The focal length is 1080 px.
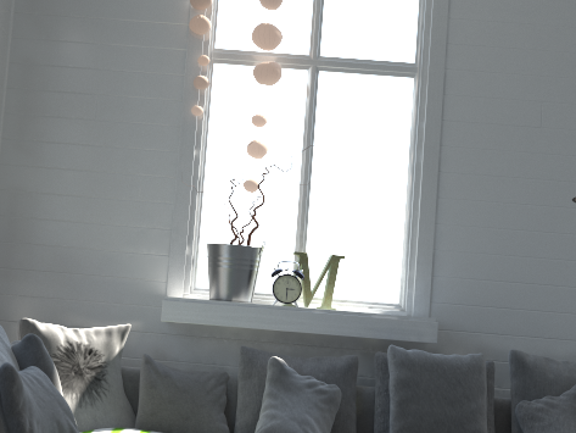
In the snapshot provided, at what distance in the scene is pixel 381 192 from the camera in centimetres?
626

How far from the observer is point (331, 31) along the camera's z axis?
632cm

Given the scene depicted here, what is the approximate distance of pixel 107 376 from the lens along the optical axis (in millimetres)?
5518

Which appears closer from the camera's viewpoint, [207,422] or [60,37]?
[207,422]

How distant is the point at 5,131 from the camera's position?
6101 mm

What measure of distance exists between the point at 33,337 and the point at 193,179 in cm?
186

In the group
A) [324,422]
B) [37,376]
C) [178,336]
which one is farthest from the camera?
[178,336]

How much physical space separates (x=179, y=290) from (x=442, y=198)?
158 cm

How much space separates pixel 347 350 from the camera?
20.0 feet

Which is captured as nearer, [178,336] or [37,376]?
[37,376]

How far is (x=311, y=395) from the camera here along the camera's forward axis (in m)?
5.41

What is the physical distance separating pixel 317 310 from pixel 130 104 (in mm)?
1592

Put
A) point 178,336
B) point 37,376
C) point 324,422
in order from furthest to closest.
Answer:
point 178,336, point 324,422, point 37,376

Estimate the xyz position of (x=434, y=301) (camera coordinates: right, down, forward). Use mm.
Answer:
(817, 479, 6155)

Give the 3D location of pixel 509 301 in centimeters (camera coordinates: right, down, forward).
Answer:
(124, 48, 618)

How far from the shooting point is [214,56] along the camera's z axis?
20.5 feet

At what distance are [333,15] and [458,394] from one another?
230cm

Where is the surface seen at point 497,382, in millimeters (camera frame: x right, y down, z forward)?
(1163, 924, 6139)

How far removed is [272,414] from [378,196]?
1.56 metres

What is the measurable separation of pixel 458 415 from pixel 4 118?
2.99 m

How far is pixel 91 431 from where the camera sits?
204 inches

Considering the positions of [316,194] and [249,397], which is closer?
[249,397]

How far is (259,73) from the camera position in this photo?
19.8 feet
